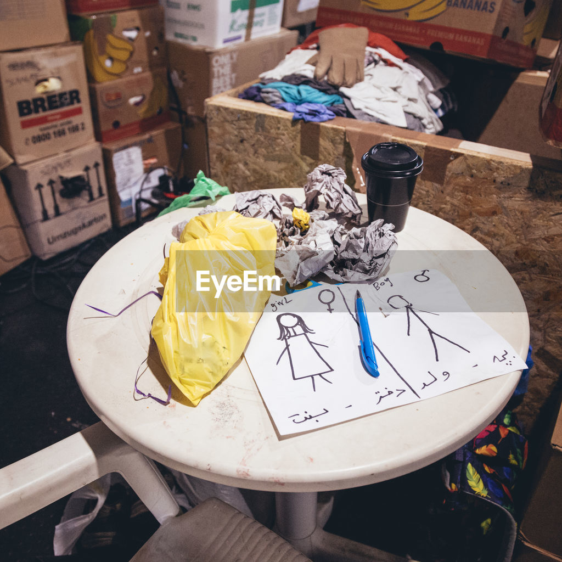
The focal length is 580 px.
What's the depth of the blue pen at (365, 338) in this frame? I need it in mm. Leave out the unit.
824
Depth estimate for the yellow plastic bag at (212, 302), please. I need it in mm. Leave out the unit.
798
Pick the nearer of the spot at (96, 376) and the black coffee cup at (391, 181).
spot at (96, 376)
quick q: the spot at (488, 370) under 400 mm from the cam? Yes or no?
No
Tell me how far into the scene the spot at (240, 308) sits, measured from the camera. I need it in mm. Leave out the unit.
817
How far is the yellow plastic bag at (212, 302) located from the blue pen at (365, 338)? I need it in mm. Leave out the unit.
224
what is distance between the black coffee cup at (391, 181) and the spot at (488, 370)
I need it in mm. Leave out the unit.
358
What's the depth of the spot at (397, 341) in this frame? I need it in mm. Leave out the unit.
837
